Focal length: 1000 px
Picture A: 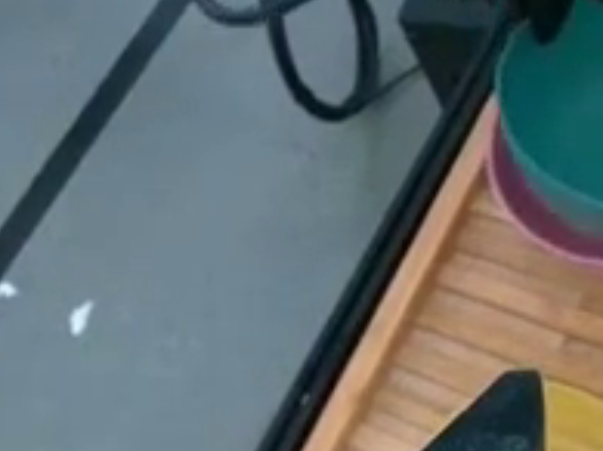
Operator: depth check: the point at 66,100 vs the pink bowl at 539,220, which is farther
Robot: point at 66,100
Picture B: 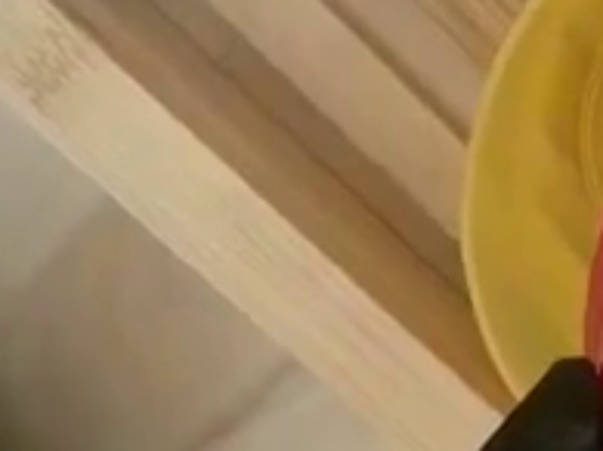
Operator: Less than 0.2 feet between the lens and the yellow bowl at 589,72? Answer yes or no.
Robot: no
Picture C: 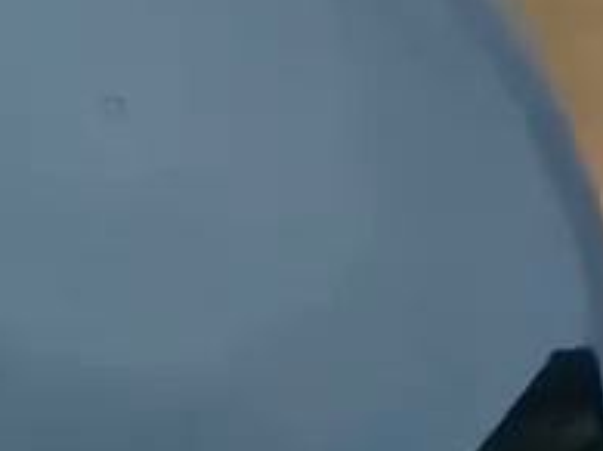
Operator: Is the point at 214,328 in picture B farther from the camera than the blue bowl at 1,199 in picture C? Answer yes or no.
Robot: yes
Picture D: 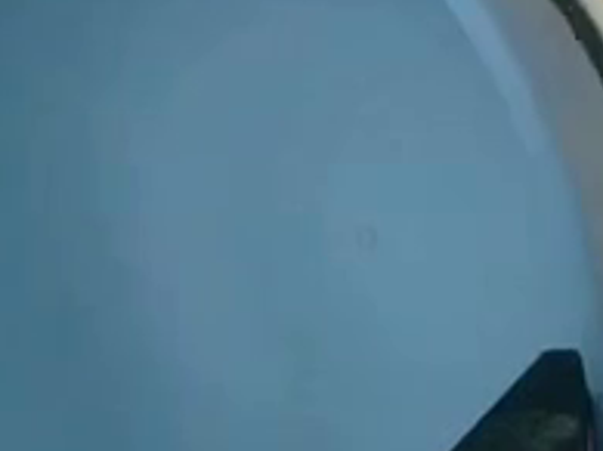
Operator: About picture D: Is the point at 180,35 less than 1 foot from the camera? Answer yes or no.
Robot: yes
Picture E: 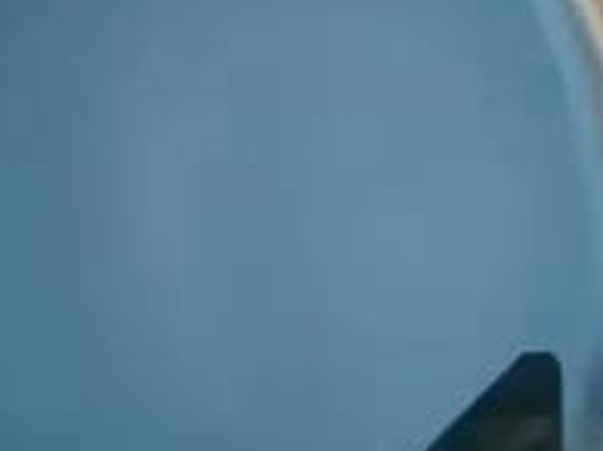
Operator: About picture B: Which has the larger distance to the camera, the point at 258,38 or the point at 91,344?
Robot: point at 91,344
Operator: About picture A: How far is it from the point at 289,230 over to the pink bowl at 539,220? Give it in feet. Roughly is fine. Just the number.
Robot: 4
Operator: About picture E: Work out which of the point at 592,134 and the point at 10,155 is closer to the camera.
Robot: point at 592,134
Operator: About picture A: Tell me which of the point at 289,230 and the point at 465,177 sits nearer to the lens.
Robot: point at 465,177
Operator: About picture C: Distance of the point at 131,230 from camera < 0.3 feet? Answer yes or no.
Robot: no
